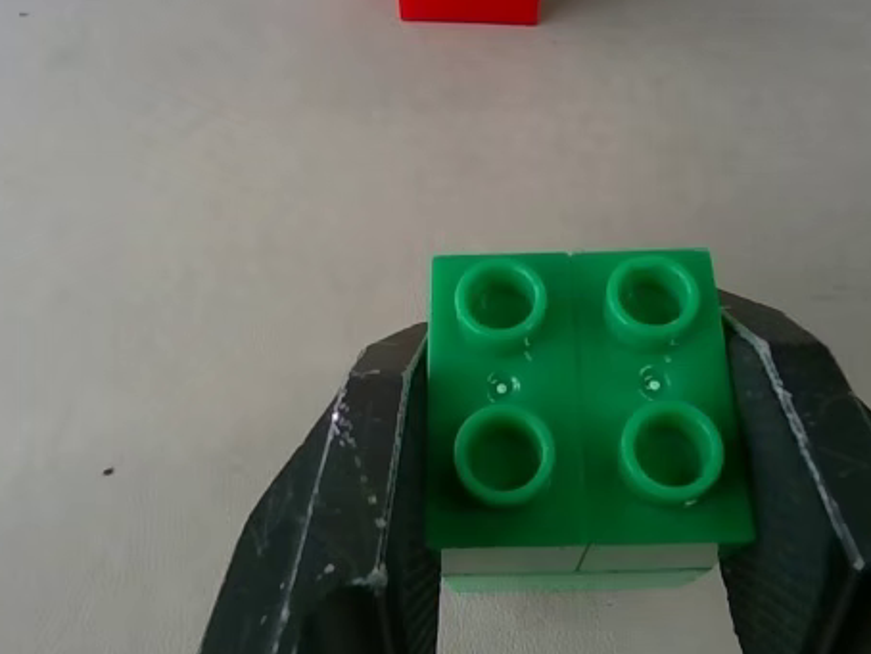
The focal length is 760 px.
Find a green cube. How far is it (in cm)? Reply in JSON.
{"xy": [586, 457], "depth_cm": 7.9}
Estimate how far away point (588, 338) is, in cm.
8.4
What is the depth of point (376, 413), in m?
0.074
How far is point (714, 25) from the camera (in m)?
0.165
